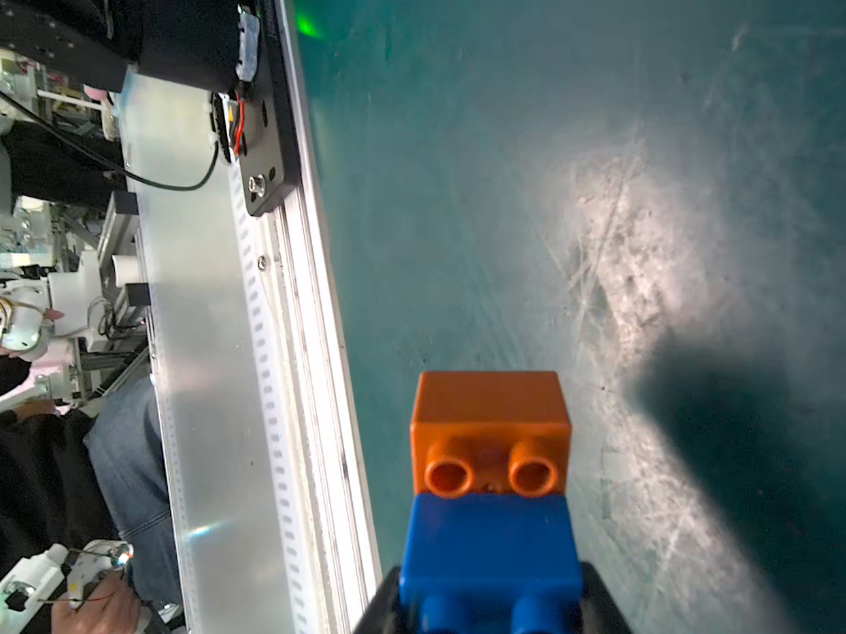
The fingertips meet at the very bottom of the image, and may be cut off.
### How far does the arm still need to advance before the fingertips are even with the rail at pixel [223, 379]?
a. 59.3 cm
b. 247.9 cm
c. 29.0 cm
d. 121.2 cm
c. 29.0 cm

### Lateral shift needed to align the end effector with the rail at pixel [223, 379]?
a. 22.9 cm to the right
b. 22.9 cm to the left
b. 22.9 cm to the left

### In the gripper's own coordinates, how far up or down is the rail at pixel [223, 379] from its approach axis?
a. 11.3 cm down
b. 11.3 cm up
a. 11.3 cm down

